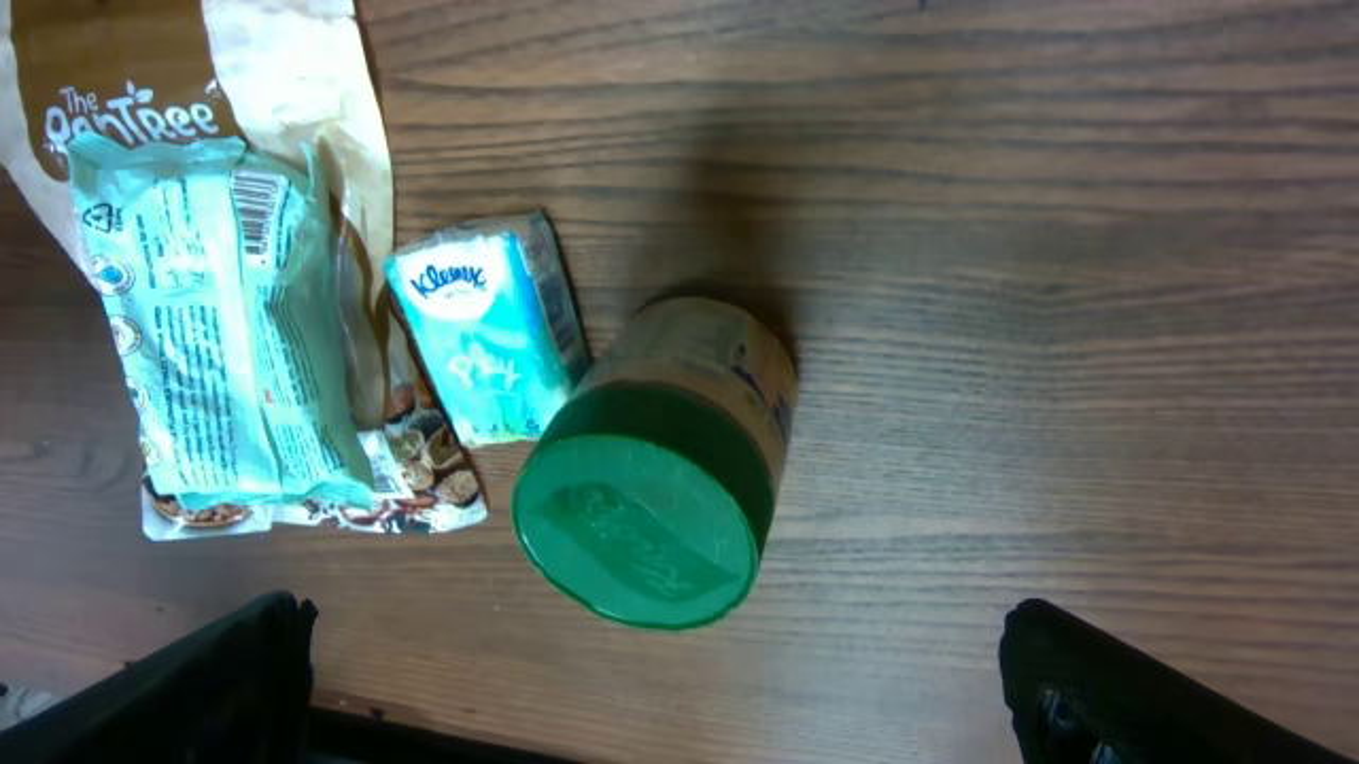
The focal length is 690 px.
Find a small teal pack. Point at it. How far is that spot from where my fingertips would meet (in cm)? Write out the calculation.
Where the fingertips would meet: pixel (671, 631), depth ≈ 9.5 cm
Small teal pack: pixel (478, 279), depth ≈ 21.7 cm
Ahead = object depth − fingertip depth = 21.7 − 9.5 = 12.2 cm
Right of the fingertips ≈ -6.1 cm
Down from the fingertips ≈ -6.6 cm
Distance = √(ahead² + right² + down²) = √(12.2² + (-6.1)² + (-6.6)²) = 15.2 cm
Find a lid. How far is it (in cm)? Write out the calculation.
Position in the image: (644, 491)
Edges: (536, 450), (757, 560)
Apparent size = √((757 − 536)² + (560 − 450)²) = 247 px
Real size ≈ 6.0 cm
Distance from the camera = focal length × real size / apparent size = 690 × 6.0 / 247 = 16.8 cm
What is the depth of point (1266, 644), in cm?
23.7
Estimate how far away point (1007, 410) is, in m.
0.22
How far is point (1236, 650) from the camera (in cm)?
24.2
